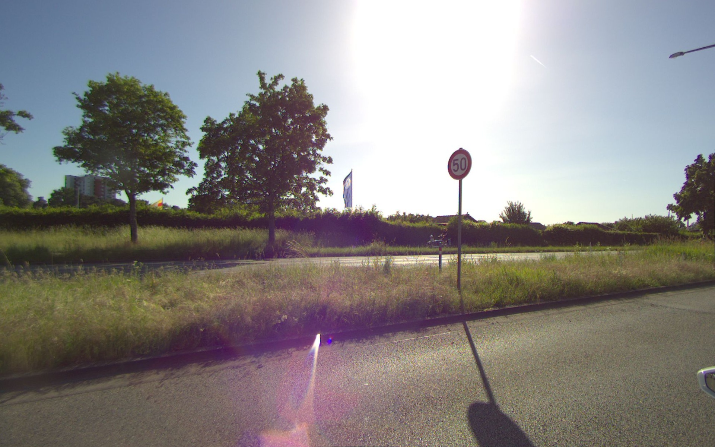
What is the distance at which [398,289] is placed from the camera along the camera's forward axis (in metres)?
6.33

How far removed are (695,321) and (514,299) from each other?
2796mm

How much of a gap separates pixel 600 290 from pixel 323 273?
6.54 meters

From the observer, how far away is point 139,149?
21.3 meters

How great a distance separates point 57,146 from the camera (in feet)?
65.4

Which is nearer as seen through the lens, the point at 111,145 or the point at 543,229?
the point at 111,145

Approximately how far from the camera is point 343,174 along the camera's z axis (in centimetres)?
4167

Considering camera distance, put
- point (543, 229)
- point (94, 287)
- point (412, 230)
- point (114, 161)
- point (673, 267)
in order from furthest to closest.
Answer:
point (543, 229) → point (412, 230) → point (114, 161) → point (673, 267) → point (94, 287)

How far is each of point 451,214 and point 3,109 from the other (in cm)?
3570

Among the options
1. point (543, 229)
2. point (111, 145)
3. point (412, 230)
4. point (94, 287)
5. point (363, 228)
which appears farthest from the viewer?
point (543, 229)

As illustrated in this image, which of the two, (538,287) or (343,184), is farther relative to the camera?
(343,184)

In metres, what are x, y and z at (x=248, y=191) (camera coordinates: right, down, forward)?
(-8.37, -2.48, 27.48)

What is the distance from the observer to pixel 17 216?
96.9ft

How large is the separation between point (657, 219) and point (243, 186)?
2766 inches

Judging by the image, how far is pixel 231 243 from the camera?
69.0 ft

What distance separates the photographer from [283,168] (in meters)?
26.6

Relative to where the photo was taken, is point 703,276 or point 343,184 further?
point 343,184

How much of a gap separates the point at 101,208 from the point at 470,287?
117 feet

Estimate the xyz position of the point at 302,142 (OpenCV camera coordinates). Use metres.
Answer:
(-3.96, -5.47, 25.01)

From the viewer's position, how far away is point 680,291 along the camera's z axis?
30.8 feet

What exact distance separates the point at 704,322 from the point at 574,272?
115 inches

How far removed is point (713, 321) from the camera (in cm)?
608

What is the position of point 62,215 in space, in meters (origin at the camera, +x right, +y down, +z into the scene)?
(-25.09, -0.87, 30.83)
